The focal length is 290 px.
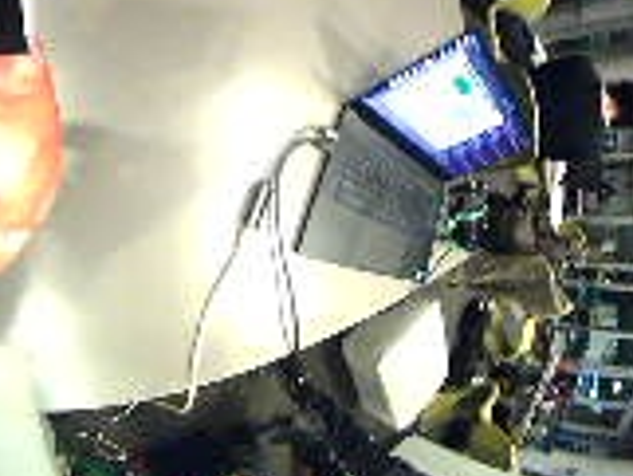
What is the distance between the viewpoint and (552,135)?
2.779ft

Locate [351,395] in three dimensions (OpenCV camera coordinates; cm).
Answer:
(17.5, 88.6, 161.2)

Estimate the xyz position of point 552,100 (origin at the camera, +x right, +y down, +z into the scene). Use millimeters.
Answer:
(876, -447, 795)

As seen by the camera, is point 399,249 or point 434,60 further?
point 399,249

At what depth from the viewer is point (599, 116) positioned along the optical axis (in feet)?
2.20

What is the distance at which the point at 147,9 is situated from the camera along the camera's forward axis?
0.24 m

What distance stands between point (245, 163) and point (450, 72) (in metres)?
0.32

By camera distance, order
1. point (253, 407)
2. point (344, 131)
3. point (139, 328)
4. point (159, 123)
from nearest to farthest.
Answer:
1. point (159, 123)
2. point (139, 328)
3. point (344, 131)
4. point (253, 407)

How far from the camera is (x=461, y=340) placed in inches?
90.73

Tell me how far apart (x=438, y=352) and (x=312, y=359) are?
66.3 centimetres

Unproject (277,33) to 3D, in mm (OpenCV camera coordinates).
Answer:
(-63, -284, 349)

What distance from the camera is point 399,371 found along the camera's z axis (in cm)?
131.6

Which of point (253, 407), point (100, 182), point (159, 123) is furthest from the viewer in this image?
point (253, 407)

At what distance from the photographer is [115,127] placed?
0.878 ft

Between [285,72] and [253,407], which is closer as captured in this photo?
[285,72]

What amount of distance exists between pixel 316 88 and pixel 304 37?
0.274 ft

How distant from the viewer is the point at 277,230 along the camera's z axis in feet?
1.34

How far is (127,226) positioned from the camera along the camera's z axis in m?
0.30

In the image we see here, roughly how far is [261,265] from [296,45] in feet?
1.07

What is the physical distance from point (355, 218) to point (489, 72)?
31.2cm

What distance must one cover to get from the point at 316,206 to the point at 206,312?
0.21 meters

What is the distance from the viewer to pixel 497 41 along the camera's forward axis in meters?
1.38

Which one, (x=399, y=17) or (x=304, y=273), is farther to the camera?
(x=399, y=17)
